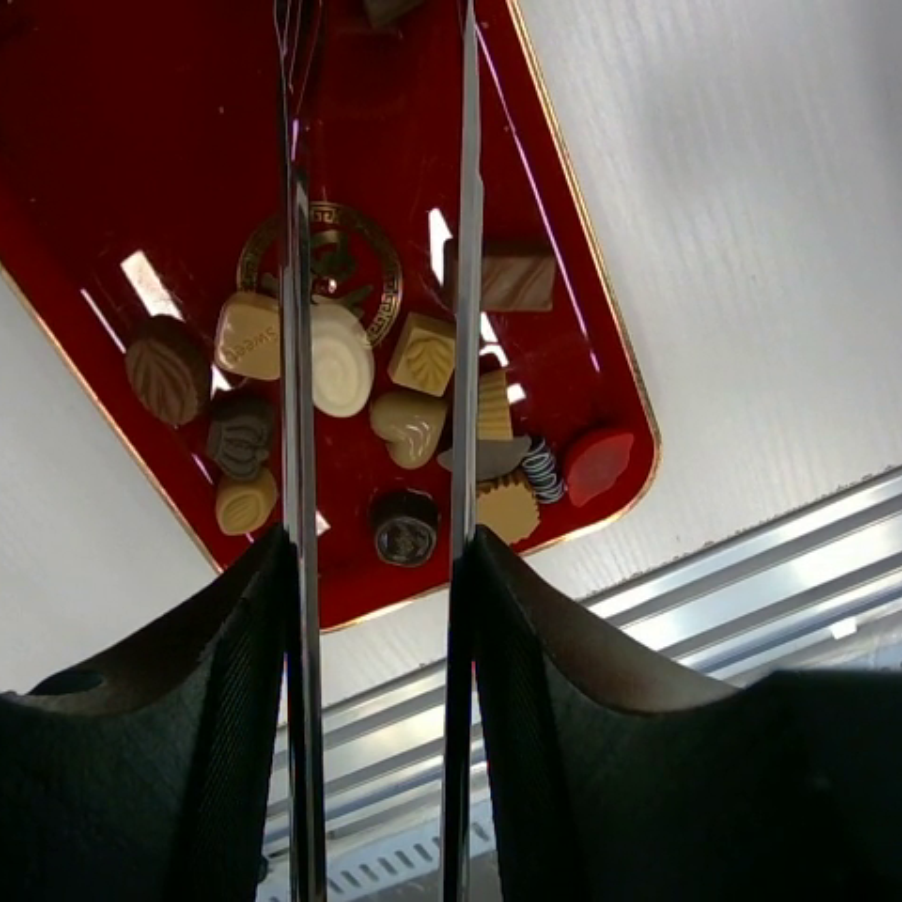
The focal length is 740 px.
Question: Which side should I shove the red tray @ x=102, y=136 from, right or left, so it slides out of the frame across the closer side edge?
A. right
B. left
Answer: A

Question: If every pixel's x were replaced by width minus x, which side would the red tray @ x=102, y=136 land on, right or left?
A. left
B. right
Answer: B

